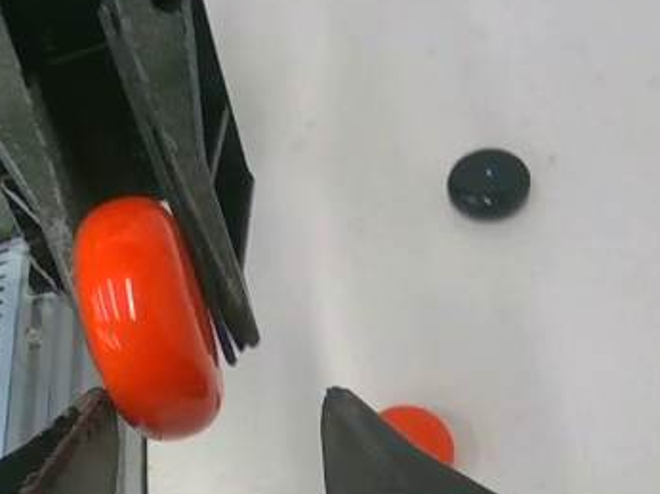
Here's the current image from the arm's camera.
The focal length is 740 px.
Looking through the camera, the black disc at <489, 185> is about 0.474 metres away.
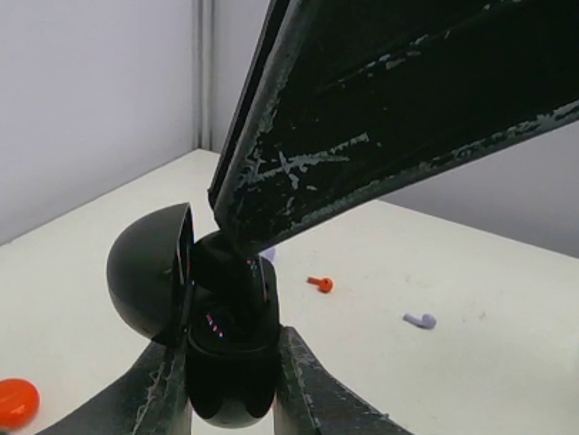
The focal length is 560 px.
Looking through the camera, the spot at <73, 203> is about 0.787 metres away.
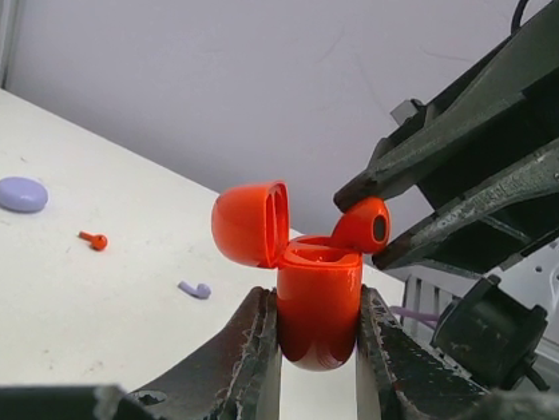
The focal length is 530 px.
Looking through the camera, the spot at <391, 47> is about 0.705 metres away.
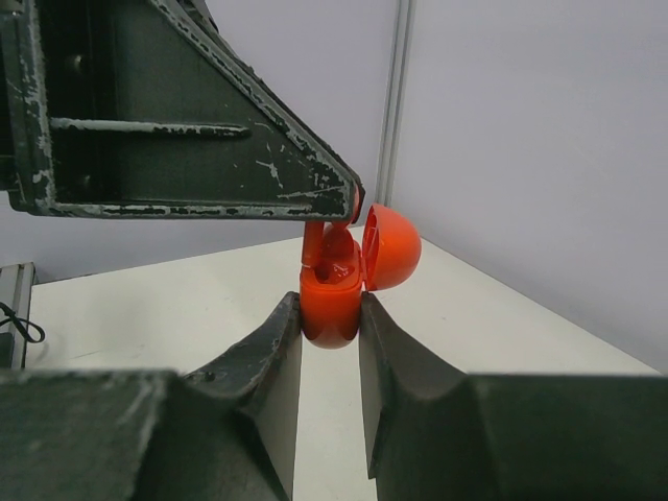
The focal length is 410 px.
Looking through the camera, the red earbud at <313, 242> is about 0.128 metres away.
